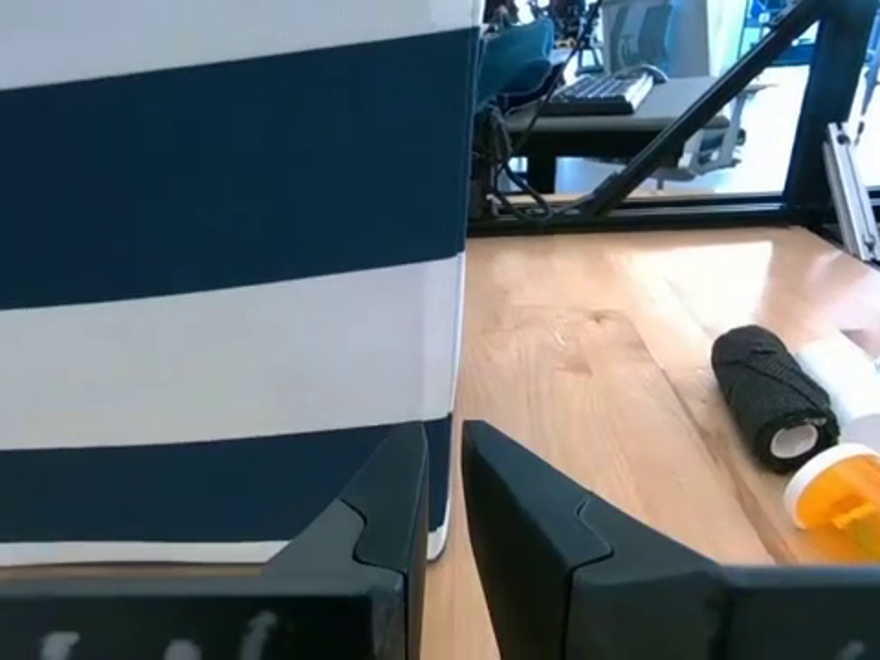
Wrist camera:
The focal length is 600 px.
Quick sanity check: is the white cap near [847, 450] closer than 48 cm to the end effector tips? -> Yes
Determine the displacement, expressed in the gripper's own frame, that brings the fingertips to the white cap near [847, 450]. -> 19.6 cm to the right, 8.1 cm down, 13.2 cm forward
